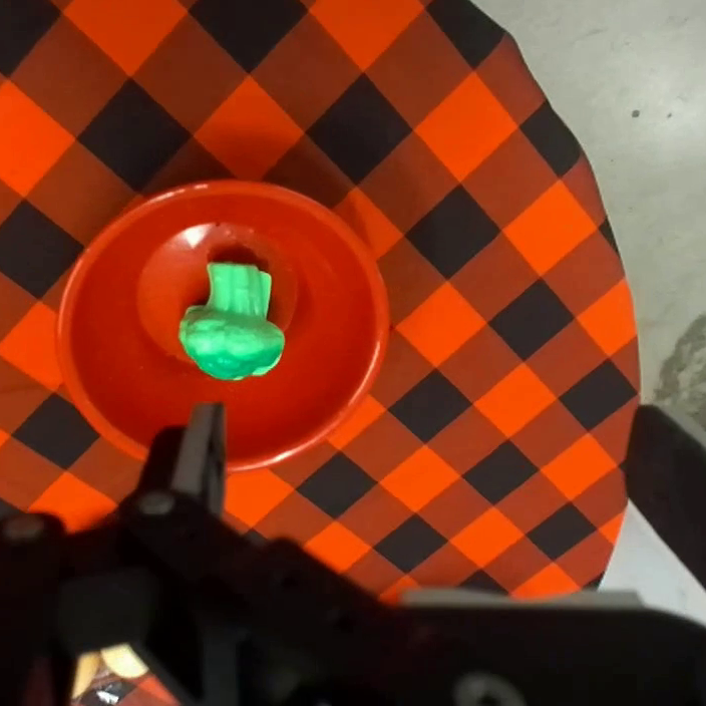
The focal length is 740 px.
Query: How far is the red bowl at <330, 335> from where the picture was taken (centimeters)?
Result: 40.2 centimeters
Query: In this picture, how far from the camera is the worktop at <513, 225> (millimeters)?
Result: 412 millimeters
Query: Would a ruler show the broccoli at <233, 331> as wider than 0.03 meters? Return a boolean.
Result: true
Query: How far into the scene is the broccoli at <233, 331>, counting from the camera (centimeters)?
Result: 36.6 centimeters
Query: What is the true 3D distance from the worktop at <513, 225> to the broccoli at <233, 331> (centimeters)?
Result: 17.2 centimeters
